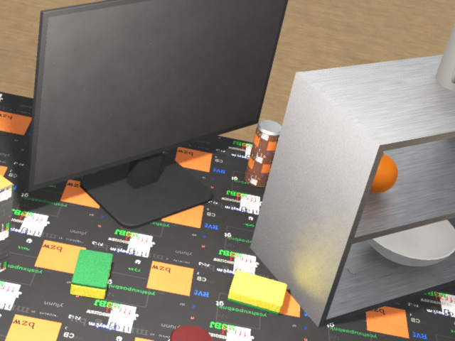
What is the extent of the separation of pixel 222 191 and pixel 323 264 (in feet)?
1.236

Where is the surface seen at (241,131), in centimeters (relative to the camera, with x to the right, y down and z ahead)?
(5.1, -14.2, 331.7)

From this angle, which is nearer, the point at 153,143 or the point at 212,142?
the point at 153,143

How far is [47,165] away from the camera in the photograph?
1.531 m

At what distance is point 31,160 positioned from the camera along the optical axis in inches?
59.11

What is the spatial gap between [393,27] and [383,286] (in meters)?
2.960

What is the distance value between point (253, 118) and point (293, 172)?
1.172ft

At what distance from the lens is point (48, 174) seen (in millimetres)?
1545

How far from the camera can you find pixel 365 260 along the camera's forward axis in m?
1.686

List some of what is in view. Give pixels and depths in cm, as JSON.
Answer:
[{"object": "sponge", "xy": [91, 273], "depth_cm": 148.9}]

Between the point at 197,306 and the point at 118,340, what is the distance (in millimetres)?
160

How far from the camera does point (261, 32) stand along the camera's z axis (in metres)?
1.720

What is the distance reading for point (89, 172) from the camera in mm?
1612

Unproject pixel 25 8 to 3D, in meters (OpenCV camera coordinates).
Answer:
(-0.853, -0.685, 3.814)

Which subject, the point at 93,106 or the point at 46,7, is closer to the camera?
the point at 93,106

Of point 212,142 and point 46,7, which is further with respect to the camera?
point 46,7

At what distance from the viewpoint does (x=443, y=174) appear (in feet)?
5.398

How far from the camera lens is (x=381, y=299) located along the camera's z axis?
63.03 inches
